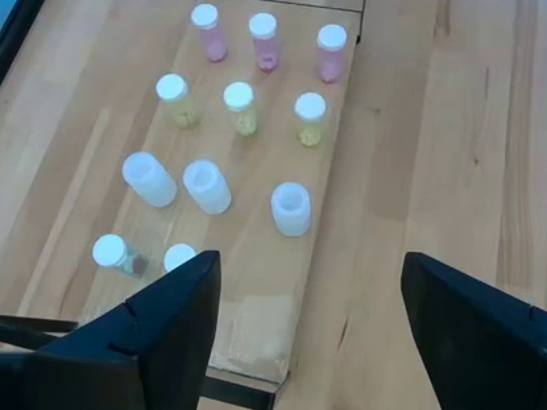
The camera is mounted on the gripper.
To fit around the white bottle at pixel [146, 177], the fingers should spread 1.3 inches.
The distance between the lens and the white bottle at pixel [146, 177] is 14.6 inches.
